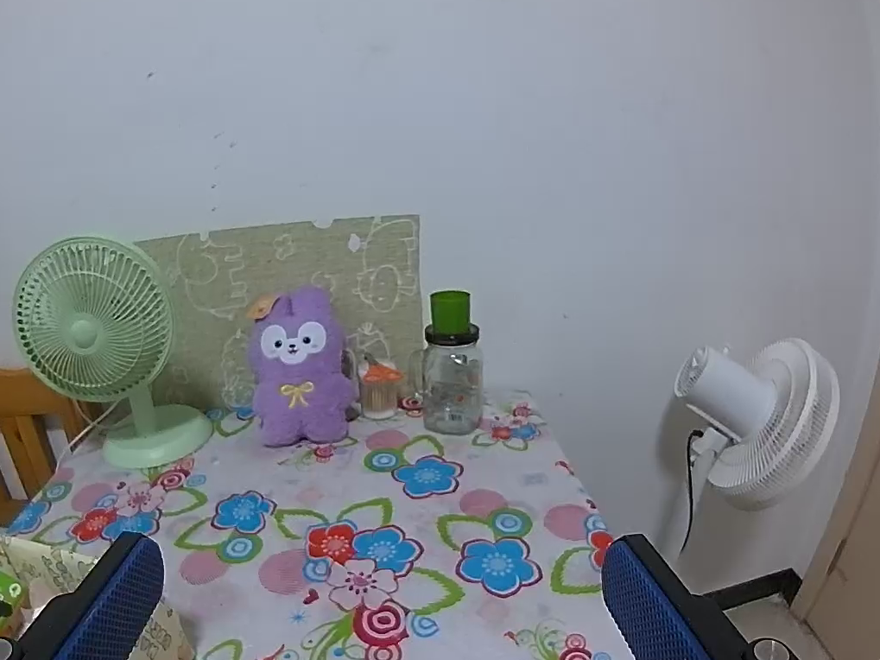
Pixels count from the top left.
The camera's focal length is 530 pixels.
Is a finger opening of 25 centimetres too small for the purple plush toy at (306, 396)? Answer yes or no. no
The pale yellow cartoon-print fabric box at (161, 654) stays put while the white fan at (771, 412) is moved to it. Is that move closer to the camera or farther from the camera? closer
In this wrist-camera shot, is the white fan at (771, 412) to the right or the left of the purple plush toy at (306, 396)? right
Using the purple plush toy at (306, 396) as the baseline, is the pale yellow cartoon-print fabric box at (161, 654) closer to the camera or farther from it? closer
